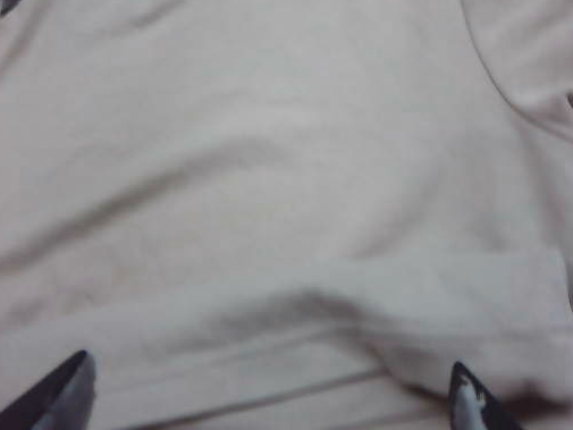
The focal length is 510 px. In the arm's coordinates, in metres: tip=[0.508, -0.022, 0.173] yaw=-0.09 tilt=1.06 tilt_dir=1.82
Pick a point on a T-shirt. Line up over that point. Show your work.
T-shirt: at (274, 146)
Where the gripper would land: (467, 375)
Offset right in the picture ≈ -0.092 m
Offset up in the picture ≈ 0.112 m
Picture right, in the arm's axes = (cos(yaw), sin(yaw)) = (cos(-0.09), sin(-0.09)) = (0.996, -0.090)
Picture up, in the arm's axes = (-sin(yaw), cos(yaw)) = (0.090, 0.996)
Move = offset right · picture right + offset up · picture up = -0.092 · (0.996, -0.090) + 0.112 · (0.090, 0.996) = (-0.082, 0.120) m
Goal = tip + move = (0.508, -0.022) + (-0.082, 0.120) = (0.426, 0.098) m
Distance to move = √((-0.082)² + 0.120²) = 0.145 m
Already lined up (within 0.02 m)? 0.145 ≥ 0.02, so no
